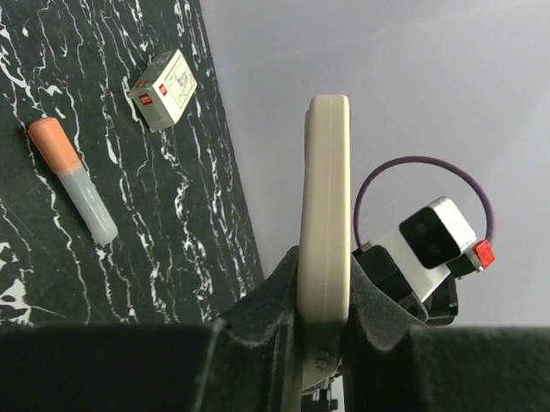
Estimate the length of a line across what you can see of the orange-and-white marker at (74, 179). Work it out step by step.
Real size ≈ 11.7 cm
Edge pixels: (38, 120), (112, 239)
Size in pixels = sqrt((112 - 38)^2 + (239 - 120)^2) = 140 px
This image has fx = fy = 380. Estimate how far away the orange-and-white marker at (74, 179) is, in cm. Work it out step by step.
Distance = focal length * real size / size in pixels = 380 * 11.7 / 140 = 31.8 cm
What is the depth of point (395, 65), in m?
0.707
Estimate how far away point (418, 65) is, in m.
0.702
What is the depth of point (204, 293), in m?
0.524
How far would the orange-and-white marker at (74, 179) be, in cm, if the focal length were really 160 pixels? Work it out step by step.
Distance = focal length * real size / size in pixels = 160 * 11.7 / 140 = 13.4 cm
